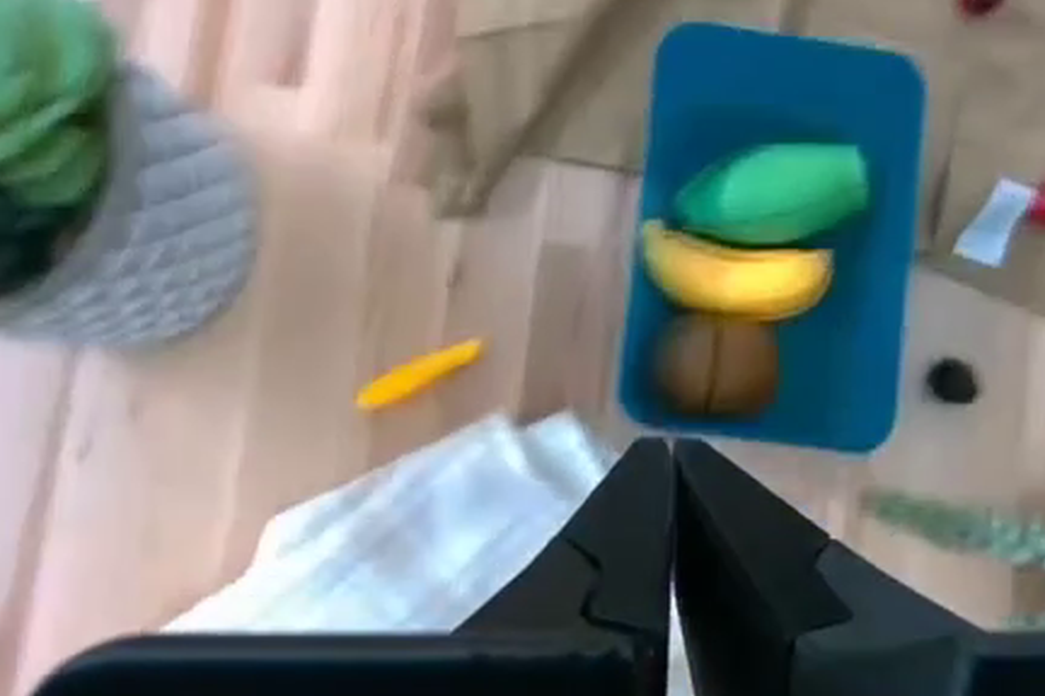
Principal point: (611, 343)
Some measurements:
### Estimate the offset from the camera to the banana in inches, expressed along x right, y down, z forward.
(3.0, -1.1, 14.9)

